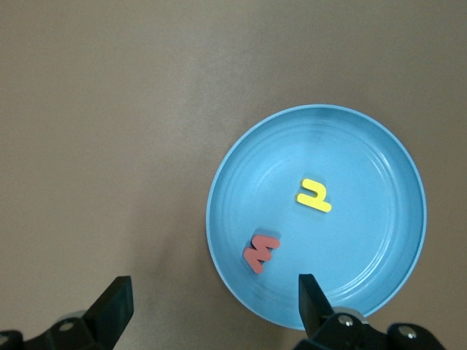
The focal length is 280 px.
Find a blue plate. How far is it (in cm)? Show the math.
Location: (360, 247)
Edge pixels: (207, 237), (423, 191)
Apparent size = √((423 - 207)² + (237 - 191)²) = 221 px
Physical size ≈ 19.6 cm
Distance from the camera = focal length × physical size / apparent size = 280 × 19.6 / 221 = 24.8 cm
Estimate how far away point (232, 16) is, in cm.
26.0
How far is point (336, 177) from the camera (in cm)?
26.5
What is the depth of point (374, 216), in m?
0.27
